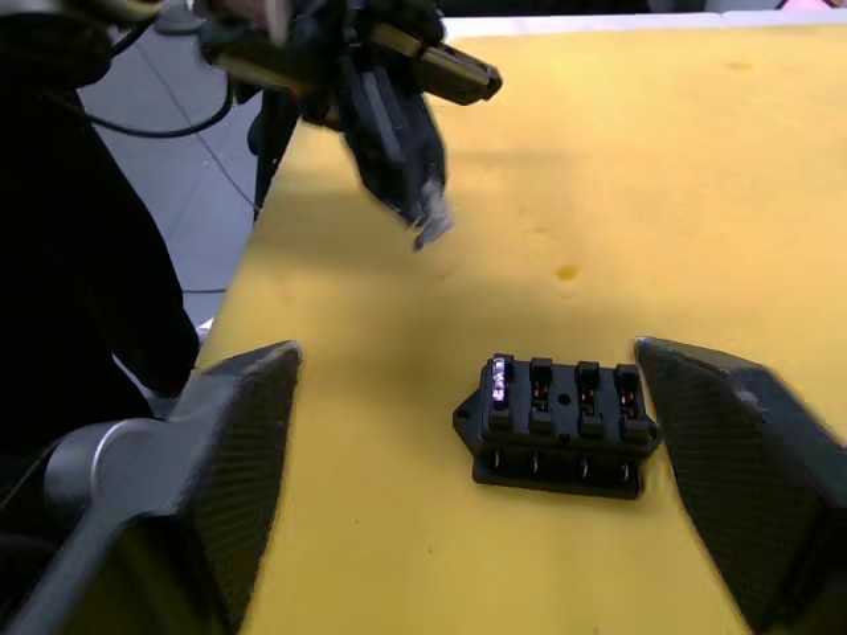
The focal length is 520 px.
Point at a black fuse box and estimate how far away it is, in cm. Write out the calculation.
Position in the image: (548, 426)
Opposite edges: (550, 490), (562, 364)
Size in the image = sqrt((562 - 550)**2 + (490 - 364)**2) = 127 px
True size ~ 4.7 cm
Depth = focal length * true size / size in the image = 520 * 4.7 / 127 = 19.2 cm
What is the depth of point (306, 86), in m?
0.200
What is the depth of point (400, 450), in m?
0.209
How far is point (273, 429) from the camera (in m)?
0.087
